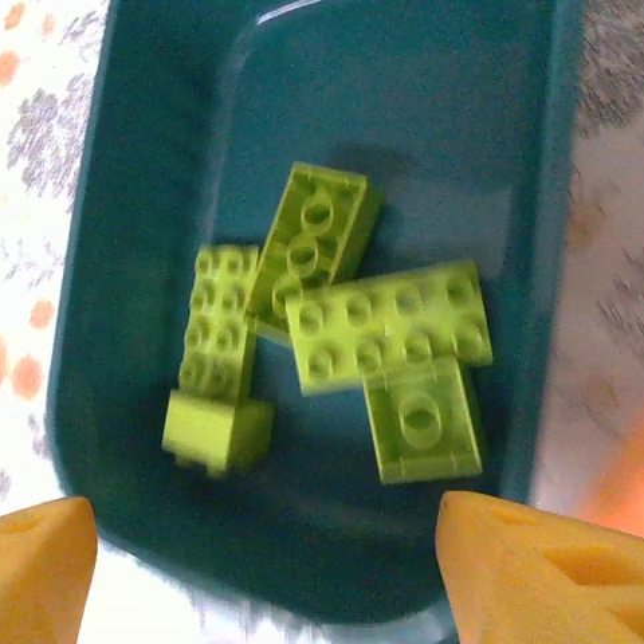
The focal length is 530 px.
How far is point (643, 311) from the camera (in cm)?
15.8
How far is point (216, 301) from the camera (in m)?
0.227
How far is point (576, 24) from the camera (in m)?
0.118
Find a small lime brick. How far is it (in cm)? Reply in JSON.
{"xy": [421, 408], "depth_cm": 16.5}
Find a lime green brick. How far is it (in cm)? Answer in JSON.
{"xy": [324, 224], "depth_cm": 19.6}
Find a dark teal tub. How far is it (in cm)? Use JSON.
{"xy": [439, 99], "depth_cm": 19.6}
